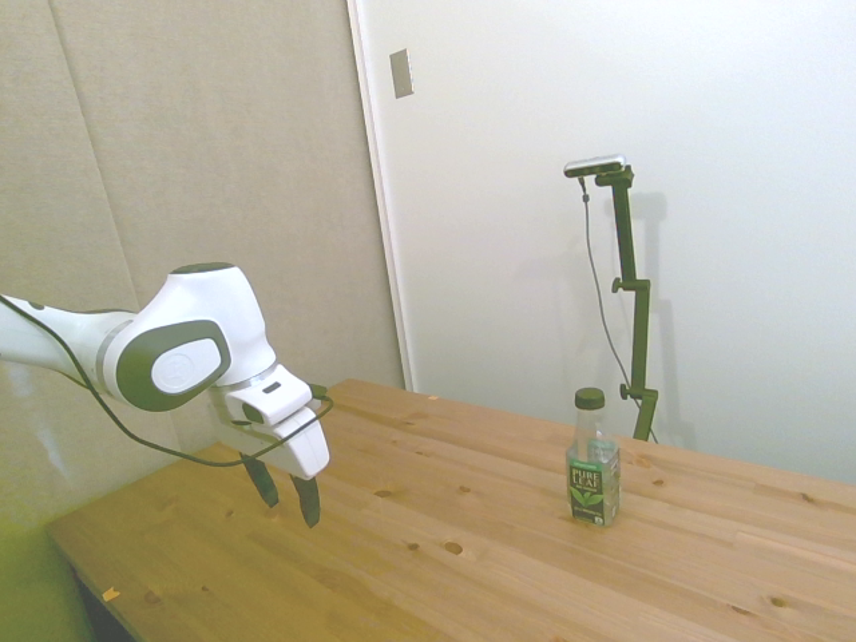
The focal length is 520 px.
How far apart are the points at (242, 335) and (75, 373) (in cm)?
17.7
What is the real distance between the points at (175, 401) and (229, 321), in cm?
10.0
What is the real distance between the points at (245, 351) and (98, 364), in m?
0.142
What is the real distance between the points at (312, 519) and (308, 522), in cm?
0.6
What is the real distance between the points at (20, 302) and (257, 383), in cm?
23.9
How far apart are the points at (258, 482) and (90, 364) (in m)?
0.270
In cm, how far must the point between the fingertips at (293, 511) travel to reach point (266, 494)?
4.6
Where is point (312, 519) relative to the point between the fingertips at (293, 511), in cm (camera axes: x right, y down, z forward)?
3.3, -0.3, -3.7
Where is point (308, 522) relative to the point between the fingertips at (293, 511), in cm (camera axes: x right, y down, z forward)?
2.9, -0.2, -4.2
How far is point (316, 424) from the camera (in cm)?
60.3
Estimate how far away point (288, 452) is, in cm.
60.5
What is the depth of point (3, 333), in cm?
49.9
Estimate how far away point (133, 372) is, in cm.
49.6
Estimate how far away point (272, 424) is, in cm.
57.4
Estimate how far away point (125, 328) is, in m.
0.528
